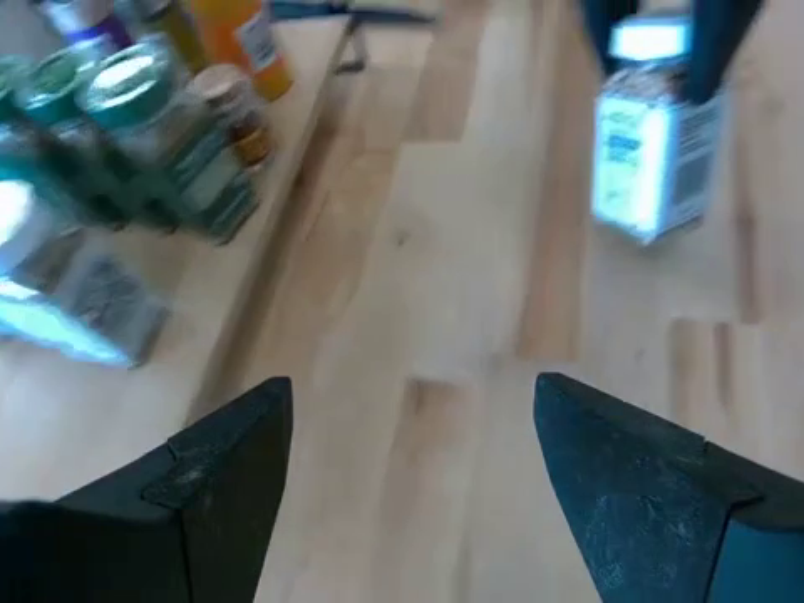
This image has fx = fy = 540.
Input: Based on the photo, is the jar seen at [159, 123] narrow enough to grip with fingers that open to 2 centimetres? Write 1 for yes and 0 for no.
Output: 0
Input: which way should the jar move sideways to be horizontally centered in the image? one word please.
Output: right
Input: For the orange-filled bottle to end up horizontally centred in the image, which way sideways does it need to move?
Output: right
